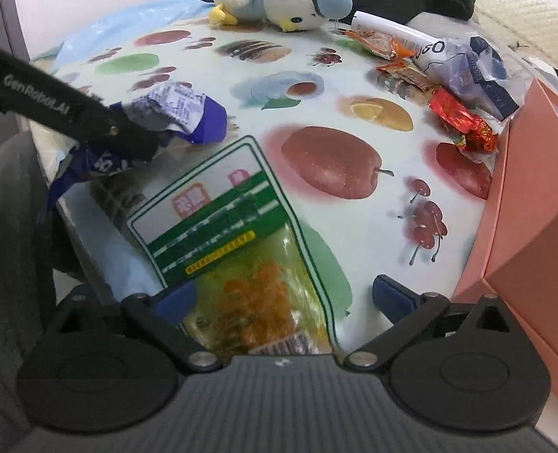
Prompt: Along the viewing direction, how far away is the spot at pixel 195,130? (Unit: mm) Leave out the unit.
Response: 153

Prompt: Give me the range from the camera to the spot at pixel 118,245. (Unit: mm) Leave out the unit.
Response: 164

Prompt: distance camera the spot at pixel 104,129
(Unit: mm) Leave out the unit.
Response: 111

